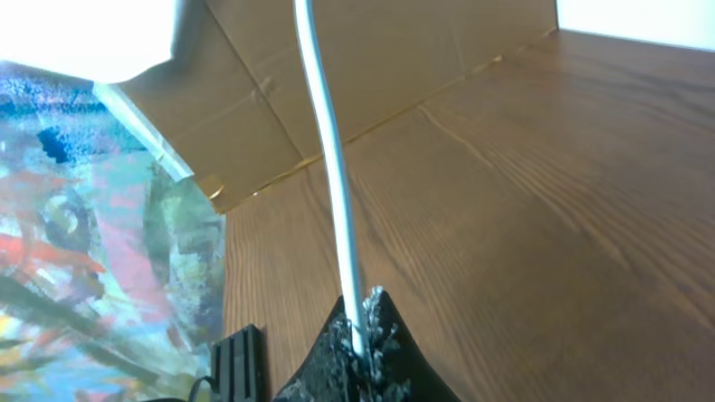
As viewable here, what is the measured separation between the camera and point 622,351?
11.47 inches

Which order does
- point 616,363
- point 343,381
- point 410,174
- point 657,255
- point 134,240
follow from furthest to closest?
point 134,240 → point 410,174 → point 657,255 → point 616,363 → point 343,381

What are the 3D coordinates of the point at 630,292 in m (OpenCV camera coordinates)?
(0.248, 0.083, 0.321)

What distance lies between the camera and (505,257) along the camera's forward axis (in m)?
0.401

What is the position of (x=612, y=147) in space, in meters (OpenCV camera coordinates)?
(0.326, -0.065, 0.453)

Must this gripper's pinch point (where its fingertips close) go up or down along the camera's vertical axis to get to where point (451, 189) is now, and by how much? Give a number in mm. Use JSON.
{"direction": "up", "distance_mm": 50}

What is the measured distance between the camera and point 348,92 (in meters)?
0.710

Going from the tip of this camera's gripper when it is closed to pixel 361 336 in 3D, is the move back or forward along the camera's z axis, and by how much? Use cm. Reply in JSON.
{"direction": "back", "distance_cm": 2.2}

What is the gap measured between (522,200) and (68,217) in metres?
0.809

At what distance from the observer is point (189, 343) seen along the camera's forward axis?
944mm

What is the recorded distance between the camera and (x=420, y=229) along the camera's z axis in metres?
0.489

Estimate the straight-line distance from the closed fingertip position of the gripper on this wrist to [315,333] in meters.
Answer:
0.365

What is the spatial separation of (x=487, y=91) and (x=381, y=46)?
0.218 metres

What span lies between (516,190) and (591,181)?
0.273 ft

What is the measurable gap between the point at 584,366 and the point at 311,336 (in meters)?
0.280

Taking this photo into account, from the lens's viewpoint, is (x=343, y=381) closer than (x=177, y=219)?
Yes

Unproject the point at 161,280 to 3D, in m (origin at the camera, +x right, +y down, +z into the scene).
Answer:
(-0.444, 0.187, 0.829)

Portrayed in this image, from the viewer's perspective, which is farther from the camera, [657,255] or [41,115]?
[41,115]

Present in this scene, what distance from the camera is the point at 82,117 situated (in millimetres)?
620

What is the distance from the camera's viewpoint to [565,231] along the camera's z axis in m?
0.394

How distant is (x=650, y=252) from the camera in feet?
1.112

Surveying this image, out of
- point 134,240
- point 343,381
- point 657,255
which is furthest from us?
point 134,240

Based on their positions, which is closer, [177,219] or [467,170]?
[467,170]

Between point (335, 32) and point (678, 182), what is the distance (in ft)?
1.781

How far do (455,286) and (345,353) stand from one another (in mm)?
359

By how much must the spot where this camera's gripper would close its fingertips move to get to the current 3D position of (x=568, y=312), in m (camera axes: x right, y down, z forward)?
(0.198, 0.069, 0.236)

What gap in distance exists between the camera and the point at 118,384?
0.946m
